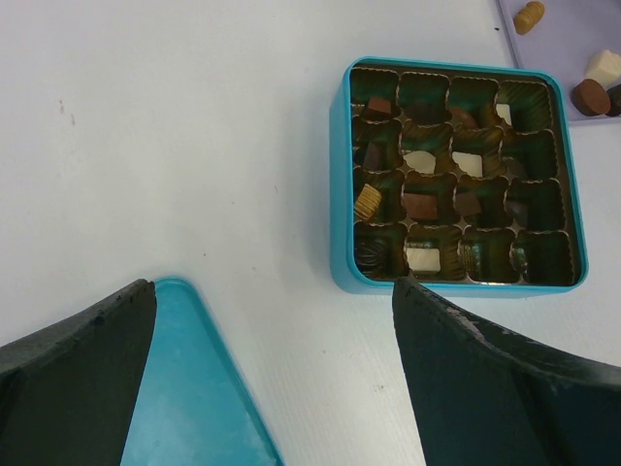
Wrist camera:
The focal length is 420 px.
**Question:** Estimate how far the spot at (10, 310) lies from the spot at (521, 106) in the physical scene. Tell me briefly.
**Answer:** They're about 0.456 meters apart.

**Question:** Tell me how far into the scene the spot at (481, 295) sits, measured from the camera. Tell me briefly.
**Answer:** 0.344 meters or so.

**Question:** I'm trying to figure out if the spot at (10, 310) or the spot at (127, 82) is closer to the camera. Which? Tell me briefly.
**Answer:** I'd say the spot at (10, 310).

**Question:** Range to the spot at (182, 276)? Tell me briefly.
**Answer:** The depth is 0.330 meters.

**Question:** What is the Euclidean distance between the spot at (182, 276) and the spot at (127, 82)? Tell me briefly.
**Answer:** Best guess: 0.182 meters.

**Question:** How far off is the spot at (249, 21) from the spot at (132, 40)? Tell me briefly.
**Answer:** Roughly 0.110 meters.

**Question:** In this picture, how far from the camera is the spot at (521, 106)? Tell me briefly.
**Answer:** Maybe 0.381 meters.

